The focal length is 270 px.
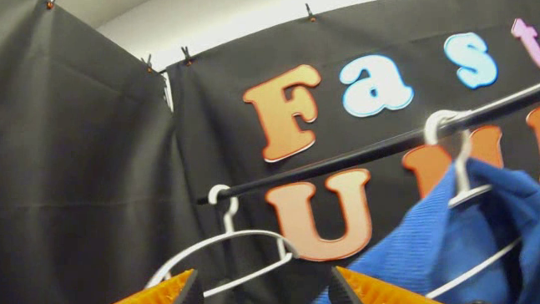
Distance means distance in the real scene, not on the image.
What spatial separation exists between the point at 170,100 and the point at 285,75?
1.642 feet

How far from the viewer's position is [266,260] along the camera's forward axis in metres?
0.824

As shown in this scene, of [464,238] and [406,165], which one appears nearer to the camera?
[464,238]

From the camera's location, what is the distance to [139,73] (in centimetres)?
90.5

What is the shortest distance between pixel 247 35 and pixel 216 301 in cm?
113.7

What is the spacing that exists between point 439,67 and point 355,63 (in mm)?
286

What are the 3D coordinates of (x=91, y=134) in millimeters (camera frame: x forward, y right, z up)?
(589, -470, 49)

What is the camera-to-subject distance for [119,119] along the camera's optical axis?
2.391ft

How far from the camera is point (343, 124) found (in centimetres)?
77.5

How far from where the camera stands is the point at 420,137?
9.21 inches

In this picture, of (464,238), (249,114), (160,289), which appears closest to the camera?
(160,289)

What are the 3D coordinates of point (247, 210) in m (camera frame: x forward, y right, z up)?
(0.814, -0.070, -0.207)

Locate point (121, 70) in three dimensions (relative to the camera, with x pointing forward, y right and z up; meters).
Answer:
(0.790, -0.520, 0.320)

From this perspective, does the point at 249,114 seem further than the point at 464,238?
Yes

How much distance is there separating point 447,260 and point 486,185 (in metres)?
0.090

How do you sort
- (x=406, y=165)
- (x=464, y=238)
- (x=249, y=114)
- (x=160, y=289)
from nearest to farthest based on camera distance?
1. (x=160, y=289)
2. (x=464, y=238)
3. (x=406, y=165)
4. (x=249, y=114)

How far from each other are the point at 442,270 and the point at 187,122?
958mm

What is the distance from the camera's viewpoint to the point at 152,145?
0.832 meters

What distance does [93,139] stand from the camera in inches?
23.43

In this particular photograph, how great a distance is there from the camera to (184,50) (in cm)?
105.9

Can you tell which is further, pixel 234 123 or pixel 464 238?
pixel 234 123

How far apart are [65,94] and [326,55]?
81.9 cm

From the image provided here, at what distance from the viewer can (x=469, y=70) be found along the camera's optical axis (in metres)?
0.639
